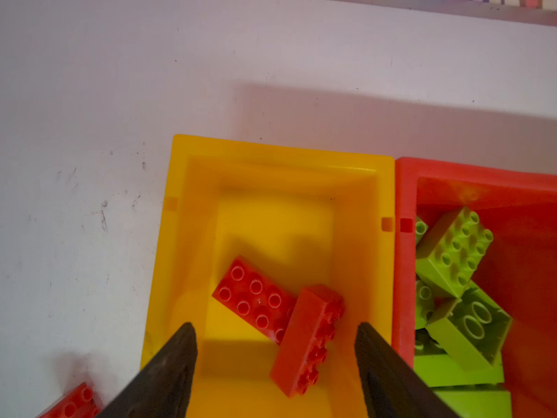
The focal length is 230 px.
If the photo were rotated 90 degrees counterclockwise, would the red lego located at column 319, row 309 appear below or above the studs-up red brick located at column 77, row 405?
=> Above
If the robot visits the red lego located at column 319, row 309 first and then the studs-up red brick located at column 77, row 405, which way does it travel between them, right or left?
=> Left
